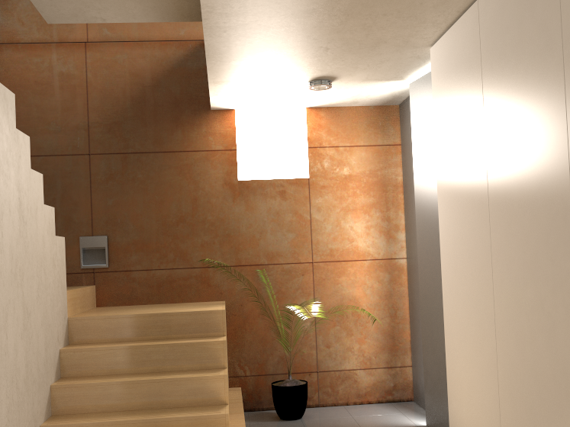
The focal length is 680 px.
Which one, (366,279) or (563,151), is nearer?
(563,151)

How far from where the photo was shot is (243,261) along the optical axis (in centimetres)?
563

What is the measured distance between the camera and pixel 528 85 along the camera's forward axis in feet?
9.51

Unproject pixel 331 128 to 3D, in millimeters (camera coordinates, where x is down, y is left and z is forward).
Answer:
(-720, -395, 5774)

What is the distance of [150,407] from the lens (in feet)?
13.2

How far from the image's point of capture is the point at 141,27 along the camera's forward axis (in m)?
5.79

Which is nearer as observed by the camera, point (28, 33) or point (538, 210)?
point (538, 210)

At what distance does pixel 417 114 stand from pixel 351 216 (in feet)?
3.86

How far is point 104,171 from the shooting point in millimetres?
5580

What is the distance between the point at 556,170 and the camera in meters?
2.67

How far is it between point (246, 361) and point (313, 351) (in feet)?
1.84

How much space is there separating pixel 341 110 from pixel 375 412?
2.51m

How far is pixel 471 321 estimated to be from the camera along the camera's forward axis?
11.9 ft

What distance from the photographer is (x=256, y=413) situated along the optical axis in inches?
216

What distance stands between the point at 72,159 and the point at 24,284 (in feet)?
7.12

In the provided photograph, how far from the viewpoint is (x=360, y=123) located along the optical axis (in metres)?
5.80

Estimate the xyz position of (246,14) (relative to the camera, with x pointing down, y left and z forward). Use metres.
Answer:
(-1.03, 0.20, 3.55)

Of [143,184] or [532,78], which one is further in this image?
[143,184]

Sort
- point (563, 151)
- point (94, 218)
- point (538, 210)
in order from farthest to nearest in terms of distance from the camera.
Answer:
point (94, 218)
point (538, 210)
point (563, 151)

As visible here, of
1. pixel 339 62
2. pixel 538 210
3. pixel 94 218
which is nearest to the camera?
pixel 538 210

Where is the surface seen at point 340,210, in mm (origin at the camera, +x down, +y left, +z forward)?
(-28, -471, 5731)

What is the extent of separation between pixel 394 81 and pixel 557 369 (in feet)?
9.32

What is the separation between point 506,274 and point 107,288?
11.3 feet
